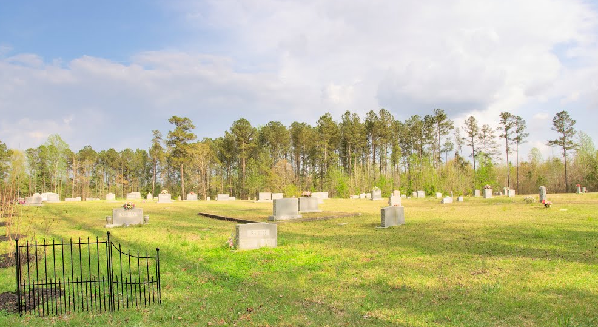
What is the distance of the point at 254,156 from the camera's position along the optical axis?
2402 inches

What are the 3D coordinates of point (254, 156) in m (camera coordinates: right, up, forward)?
(-8.06, 1.32, 61.07)

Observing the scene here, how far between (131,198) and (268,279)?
38.9m

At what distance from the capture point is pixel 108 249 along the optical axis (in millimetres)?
5308

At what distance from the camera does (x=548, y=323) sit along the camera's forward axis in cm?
416

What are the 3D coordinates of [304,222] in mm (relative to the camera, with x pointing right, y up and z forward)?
(239, -2753, 15683)

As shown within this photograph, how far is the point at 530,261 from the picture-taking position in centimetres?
705

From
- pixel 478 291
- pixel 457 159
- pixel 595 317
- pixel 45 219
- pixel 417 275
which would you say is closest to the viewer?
pixel 595 317

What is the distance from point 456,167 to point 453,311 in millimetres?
59329

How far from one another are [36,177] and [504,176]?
84873mm

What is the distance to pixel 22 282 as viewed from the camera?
6097 mm

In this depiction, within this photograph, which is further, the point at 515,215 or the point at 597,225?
the point at 515,215

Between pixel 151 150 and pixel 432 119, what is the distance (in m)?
51.5

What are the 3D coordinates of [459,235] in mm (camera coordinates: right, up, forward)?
(4931, -2218, 10458)

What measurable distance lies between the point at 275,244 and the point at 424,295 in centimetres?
503

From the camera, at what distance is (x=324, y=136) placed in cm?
5876

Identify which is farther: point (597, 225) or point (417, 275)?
point (597, 225)

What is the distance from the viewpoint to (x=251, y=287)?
601cm

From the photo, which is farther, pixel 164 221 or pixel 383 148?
pixel 383 148

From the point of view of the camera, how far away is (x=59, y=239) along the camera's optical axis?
1058 centimetres

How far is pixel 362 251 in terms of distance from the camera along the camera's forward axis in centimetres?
863

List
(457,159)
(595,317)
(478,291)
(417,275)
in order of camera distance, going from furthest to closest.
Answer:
(457,159), (417,275), (478,291), (595,317)

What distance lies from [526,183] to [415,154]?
22221 millimetres
